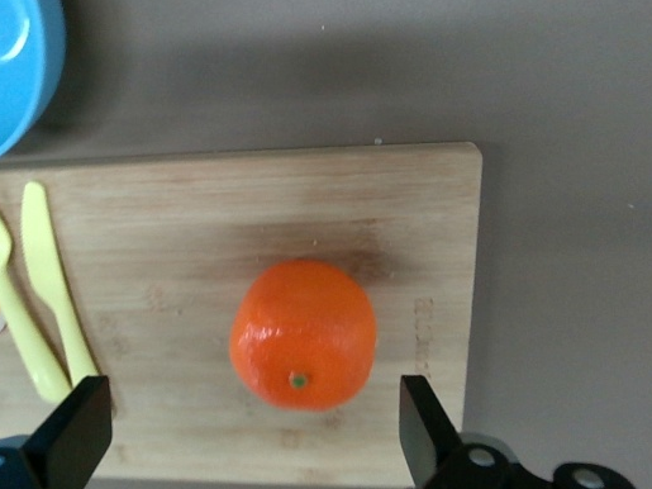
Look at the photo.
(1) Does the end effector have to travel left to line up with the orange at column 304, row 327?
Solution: No.
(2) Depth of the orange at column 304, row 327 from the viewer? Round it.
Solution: About 22cm.
